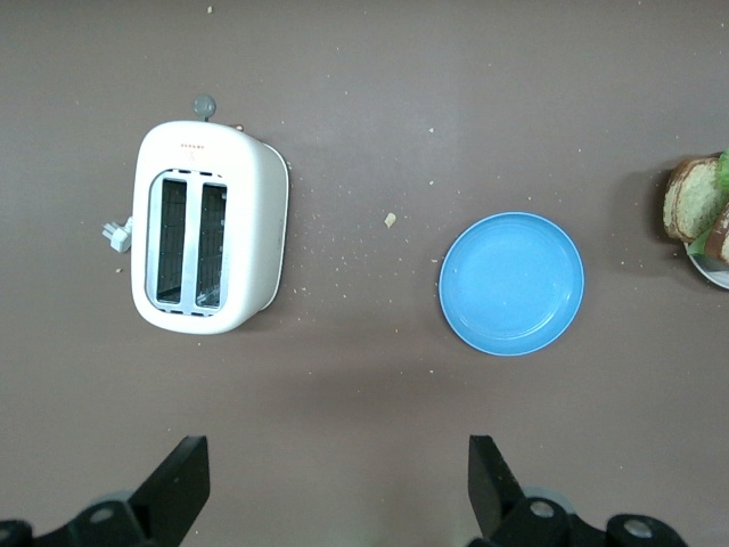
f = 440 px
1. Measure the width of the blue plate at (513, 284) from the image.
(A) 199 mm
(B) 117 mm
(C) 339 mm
A
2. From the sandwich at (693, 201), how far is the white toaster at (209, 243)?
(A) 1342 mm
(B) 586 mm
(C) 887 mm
B
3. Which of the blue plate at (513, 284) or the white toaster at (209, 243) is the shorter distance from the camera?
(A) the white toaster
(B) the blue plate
A
